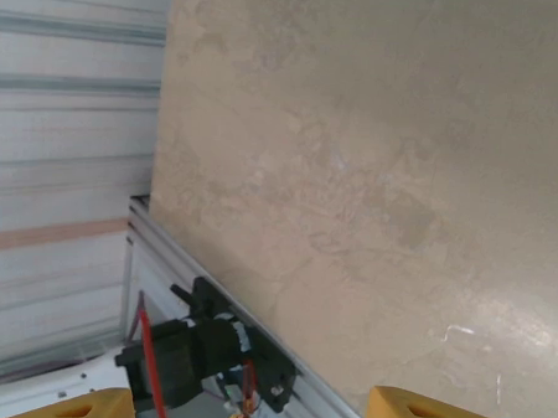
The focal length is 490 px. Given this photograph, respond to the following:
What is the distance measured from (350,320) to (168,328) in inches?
7.94

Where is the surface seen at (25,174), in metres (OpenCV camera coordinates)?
(-0.353, -0.049, 0.659)

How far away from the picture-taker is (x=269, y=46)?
0.493 metres

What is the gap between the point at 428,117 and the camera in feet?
1.225

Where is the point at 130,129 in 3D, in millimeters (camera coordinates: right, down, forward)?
(-225, -120, 734)

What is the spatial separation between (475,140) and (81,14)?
1.697 ft

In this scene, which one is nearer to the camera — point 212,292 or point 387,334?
point 387,334

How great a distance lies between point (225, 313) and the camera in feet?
1.958

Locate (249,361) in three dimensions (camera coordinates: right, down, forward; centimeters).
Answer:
(-3.4, 17.7, 55.8)

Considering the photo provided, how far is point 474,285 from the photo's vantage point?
0.361 metres

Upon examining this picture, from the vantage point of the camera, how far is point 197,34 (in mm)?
584

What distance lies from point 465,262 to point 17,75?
56.3 cm

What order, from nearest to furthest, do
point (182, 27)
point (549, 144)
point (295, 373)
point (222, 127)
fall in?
point (549, 144)
point (295, 373)
point (222, 127)
point (182, 27)

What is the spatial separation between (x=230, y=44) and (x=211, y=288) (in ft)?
0.977

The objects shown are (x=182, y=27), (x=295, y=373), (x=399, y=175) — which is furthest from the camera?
(x=182, y=27)

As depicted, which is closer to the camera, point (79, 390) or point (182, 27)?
point (79, 390)

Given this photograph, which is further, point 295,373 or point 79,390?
point 295,373

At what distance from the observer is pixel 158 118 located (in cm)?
75.5

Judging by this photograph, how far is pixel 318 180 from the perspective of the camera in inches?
18.35

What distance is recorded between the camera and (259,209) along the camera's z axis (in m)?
0.536

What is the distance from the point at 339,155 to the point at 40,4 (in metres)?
0.424

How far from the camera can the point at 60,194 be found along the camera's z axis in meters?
0.704

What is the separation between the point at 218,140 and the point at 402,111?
0.251m
